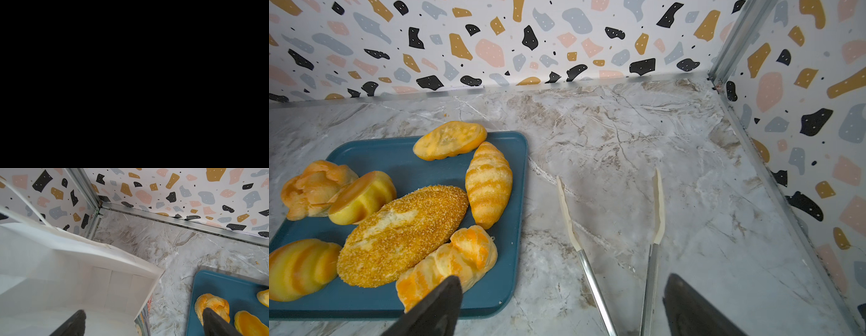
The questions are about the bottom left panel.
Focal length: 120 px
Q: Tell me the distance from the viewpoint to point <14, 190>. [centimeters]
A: 25.6 cm.
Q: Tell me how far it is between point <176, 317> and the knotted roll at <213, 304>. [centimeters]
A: 10.9 cm.
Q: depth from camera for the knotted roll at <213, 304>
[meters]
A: 0.296 m.
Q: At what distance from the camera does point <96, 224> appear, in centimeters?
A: 47.6 cm.
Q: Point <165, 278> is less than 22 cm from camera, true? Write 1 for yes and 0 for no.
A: 0
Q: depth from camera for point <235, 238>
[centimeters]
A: 39.3 cm.
